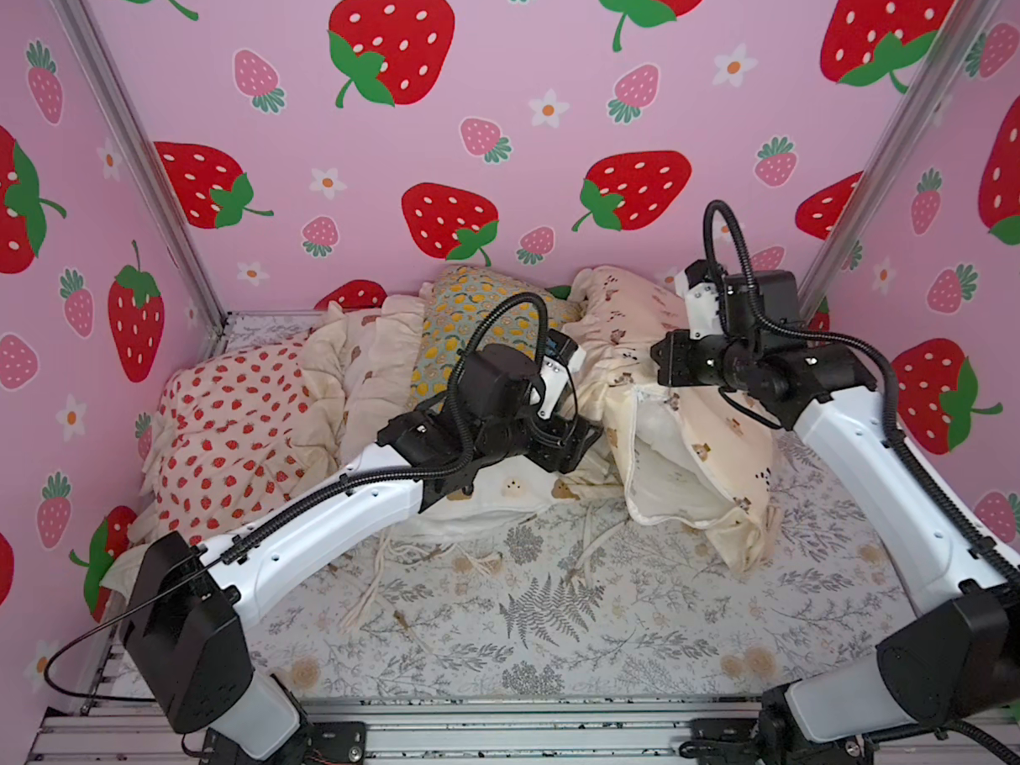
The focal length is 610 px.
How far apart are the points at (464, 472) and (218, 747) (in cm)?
51.7
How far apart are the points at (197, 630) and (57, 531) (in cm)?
53.9
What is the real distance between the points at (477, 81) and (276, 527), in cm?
74.2
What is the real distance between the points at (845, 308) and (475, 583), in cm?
85.7
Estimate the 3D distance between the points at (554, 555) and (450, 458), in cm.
44.4
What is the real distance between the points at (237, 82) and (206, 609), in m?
0.801
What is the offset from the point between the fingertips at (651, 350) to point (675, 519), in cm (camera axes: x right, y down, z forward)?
3.6, 22.8, 1.5
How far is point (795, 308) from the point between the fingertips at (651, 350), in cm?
23.3
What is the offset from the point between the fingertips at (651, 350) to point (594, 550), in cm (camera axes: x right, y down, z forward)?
-5.5, 29.8, 11.1
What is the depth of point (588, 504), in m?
0.969
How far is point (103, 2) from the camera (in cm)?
82.5
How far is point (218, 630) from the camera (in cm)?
40.8
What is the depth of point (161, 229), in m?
1.068
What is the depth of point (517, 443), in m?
0.646
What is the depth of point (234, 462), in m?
0.918
